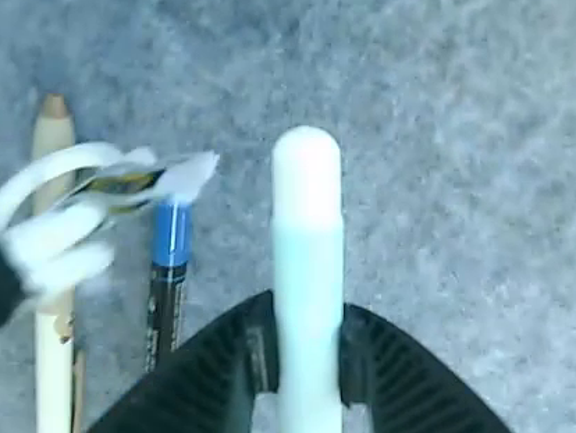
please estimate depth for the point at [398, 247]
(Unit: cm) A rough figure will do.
The point at [398, 247] sits about 19 cm away.
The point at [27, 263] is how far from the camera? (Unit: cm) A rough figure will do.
Depth: 14 cm.
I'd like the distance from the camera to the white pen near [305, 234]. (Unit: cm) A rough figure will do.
I'd estimate 12 cm.
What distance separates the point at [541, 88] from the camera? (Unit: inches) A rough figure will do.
It's about 6 in away.
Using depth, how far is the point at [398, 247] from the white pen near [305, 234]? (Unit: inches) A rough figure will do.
My estimate is 3 in.
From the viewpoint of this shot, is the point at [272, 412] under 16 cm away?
No.
